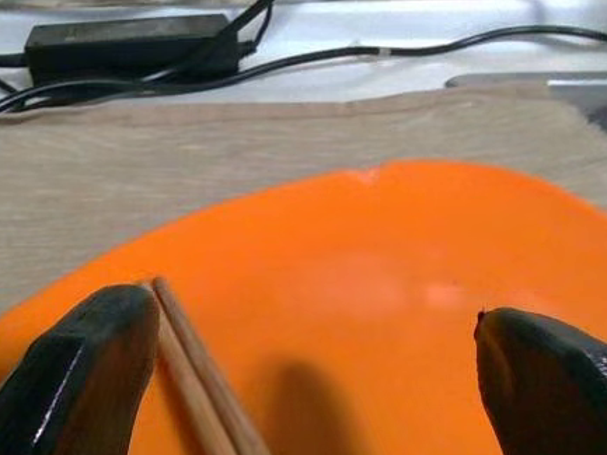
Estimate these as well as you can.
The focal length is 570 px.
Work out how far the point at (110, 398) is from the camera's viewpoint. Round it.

roughly 8 centimeters

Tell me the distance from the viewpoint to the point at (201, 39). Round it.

roughly 37 centimeters

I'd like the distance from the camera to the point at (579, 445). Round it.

roughly 7 centimeters

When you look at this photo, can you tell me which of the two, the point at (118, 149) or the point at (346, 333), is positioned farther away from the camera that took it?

the point at (118, 149)

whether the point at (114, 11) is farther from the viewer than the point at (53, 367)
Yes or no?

yes

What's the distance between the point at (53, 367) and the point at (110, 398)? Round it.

roughly 1 centimeter

